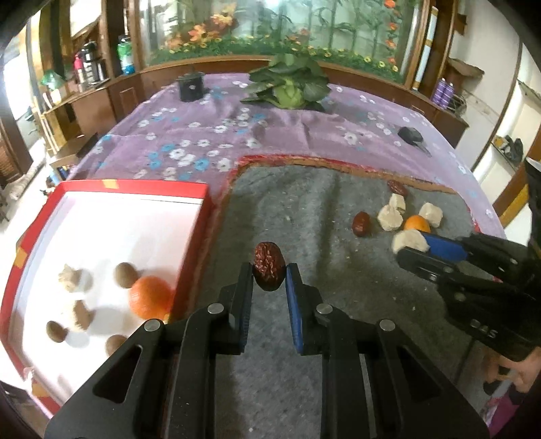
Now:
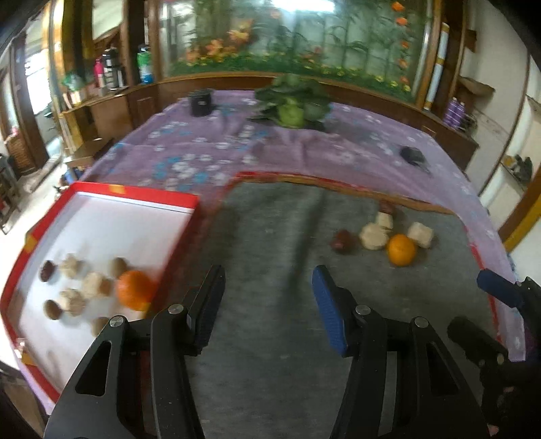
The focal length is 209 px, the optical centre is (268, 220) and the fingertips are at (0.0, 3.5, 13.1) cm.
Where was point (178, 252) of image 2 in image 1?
[193, 249]
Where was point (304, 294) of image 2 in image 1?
[334, 282]
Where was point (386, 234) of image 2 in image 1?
[401, 215]
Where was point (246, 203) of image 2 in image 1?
[258, 189]
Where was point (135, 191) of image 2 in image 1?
[131, 185]
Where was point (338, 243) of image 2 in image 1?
[358, 226]
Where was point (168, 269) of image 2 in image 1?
[185, 270]
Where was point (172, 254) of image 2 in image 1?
[186, 252]
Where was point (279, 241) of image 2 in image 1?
[300, 228]
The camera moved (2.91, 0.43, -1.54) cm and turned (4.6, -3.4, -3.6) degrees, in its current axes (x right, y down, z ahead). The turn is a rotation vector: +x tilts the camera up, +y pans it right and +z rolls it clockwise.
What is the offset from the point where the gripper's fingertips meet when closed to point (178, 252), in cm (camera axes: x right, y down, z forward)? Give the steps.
In image 1: (193, 249)
Lens distortion: too large to triangulate
Depth ≈ 17.5 cm
Right of the camera ≈ -8.1 cm
Down from the camera ≈ 2.9 cm
From the fingertips = (right, down, depth) - fingertips = (-8.1, 2.9, 17.5) - (0.0, 3.5, 13.1) = (-8.1, -0.6, 4.4) cm
Between the fingers? no
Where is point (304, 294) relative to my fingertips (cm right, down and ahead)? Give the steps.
In image 1: (334, 282)
Lens distortion: small
Corrected for the turn = (334, 282) rotated by (-4.6, 3.4, 3.6) degrees = (345, 307)
Shift in x = 345 - 304 = 41 px
Pixels from centre = 345 - 268 = 77 px
Depth = (focal length × move right - pixels from centre × move ahead) / shift = (209 × 2.91 - 77 × (-1.54)) / 41 = (608.19 - (-118.58)) / 41 = 726.77 / 41 = 17.7 cm
Right of the camera ≈ 3.2 cm
Down from the camera ≈ 6.7 cm
From the fingertips = (right, down, depth) - fingertips = (3.2, 6.7, 17.7) - (0.0, 3.5, 13.1) = (3.2, 3.2, 4.6) cm
Between the fingers? no
